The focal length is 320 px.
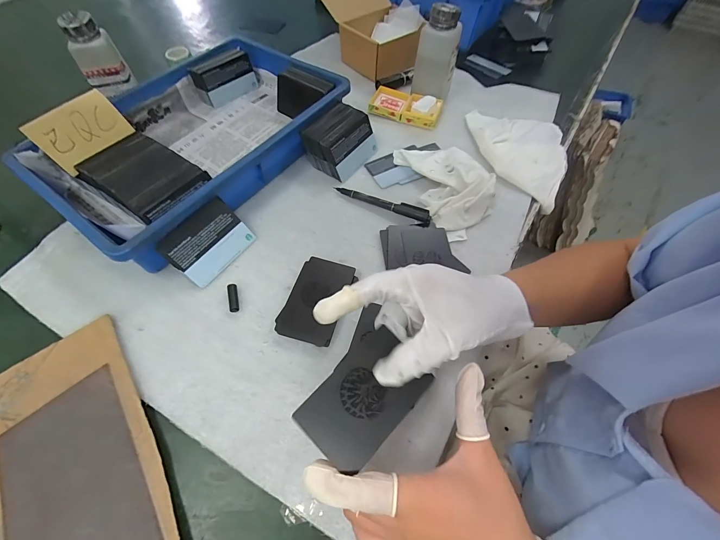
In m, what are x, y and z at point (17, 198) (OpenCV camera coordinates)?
(-0.446, -0.092, 0.420)

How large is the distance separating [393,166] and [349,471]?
0.374 metres

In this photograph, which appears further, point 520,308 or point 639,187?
point 639,187

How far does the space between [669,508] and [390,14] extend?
0.722 metres

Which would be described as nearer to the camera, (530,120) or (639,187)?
(530,120)

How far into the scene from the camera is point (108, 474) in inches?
10.30

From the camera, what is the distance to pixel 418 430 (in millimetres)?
288

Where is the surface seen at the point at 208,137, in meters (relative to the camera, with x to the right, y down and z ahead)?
(-0.225, -0.195, 0.477)

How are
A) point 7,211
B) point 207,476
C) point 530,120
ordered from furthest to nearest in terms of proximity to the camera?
point 530,120 → point 7,211 → point 207,476

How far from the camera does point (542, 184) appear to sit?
443 millimetres

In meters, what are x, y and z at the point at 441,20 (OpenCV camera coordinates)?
(0.110, -0.337, 0.437)

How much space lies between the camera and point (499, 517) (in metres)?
0.189

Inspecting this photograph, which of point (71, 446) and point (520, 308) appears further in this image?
point (71, 446)

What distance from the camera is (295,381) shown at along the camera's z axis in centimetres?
30.3

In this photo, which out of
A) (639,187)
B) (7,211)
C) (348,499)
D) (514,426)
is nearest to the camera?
(348,499)

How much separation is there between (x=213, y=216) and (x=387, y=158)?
24.7cm

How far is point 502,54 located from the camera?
599 millimetres

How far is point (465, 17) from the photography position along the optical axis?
1.837ft

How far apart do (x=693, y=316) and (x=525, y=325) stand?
0.102 meters

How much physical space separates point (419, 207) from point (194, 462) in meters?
0.348

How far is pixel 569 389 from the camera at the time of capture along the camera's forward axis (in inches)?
10.63

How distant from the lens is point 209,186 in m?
0.363

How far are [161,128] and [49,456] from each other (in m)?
0.427
